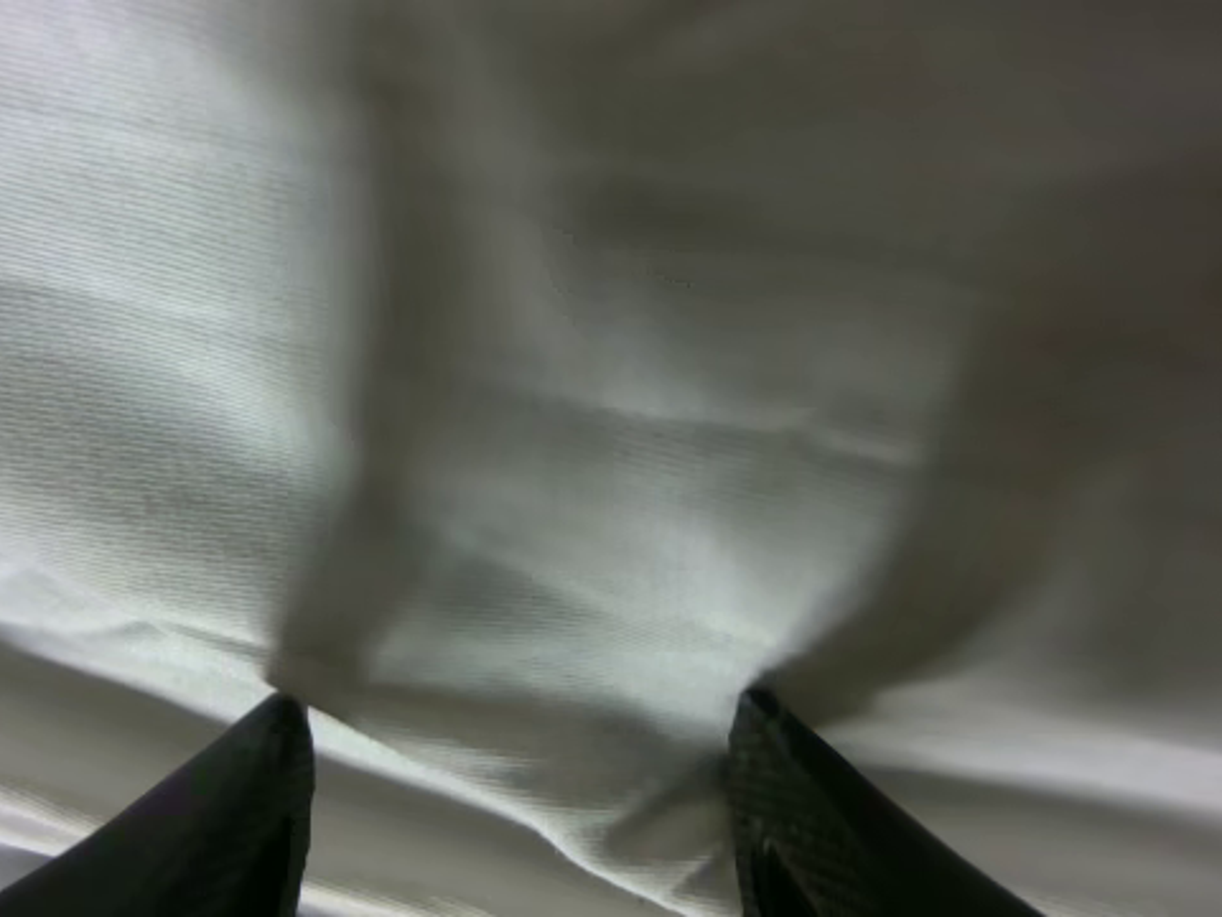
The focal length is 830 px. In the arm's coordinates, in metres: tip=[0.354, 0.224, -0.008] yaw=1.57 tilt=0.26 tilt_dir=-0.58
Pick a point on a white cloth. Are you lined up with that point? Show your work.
White cloth: at (495, 368)
Going straight down, the gripper lands at: (529, 722)
Error right in the image ≈ -0.004 m
Error up in the image ≈ 0.048 m
Image right, in the arm's axes = (cos(yaw), sin(yaw)) = (cos(1.57), sin(1.57)) = (0.001, 1.000)
Image up, in the arm's axes = (-sin(yaw), cos(yaw)) = (-1.000, 0.001)
Move = error right × image right + error up × image up = -0.004 × (0.001, 1.000) + 0.048 × (-1.000, 0.001) = (-0.048, -0.004) m
Goal = tip + move = (0.354, 0.224) + (-0.048, -0.004) = (0.306, 0.220) m
Length of the move = √((-0.048)² + (-0.004)²) = 0.048 m
Lined up (within 0.02 m)? 0.048 ≥ 0.02, so no
